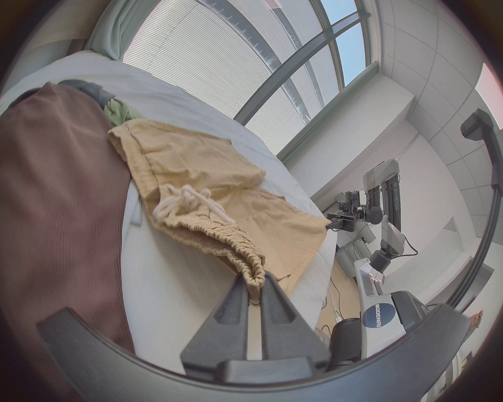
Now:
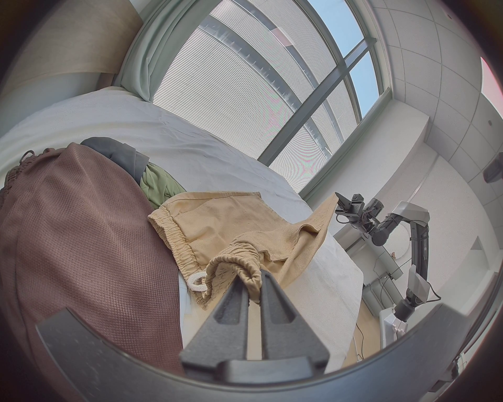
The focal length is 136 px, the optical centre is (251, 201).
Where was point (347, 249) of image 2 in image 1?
[324, 211]
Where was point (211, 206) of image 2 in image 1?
[174, 136]
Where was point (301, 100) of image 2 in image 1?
[282, 62]
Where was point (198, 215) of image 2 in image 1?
[158, 138]
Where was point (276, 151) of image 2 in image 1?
[252, 110]
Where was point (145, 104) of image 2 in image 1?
[114, 62]
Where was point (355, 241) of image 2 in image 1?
[330, 204]
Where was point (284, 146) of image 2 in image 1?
[260, 105]
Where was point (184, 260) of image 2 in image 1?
[138, 166]
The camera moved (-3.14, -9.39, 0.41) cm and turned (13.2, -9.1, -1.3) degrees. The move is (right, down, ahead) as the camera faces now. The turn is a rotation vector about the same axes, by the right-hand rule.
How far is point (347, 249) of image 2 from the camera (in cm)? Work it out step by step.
Same point in image 1: (324, 211)
Lens distortion: too large to triangulate
Depth by eye ≈ 203.4 cm
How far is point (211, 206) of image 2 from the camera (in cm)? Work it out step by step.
Same point in image 1: (174, 136)
Lens distortion: too large to triangulate
Depth by eye ≈ 30.4 cm
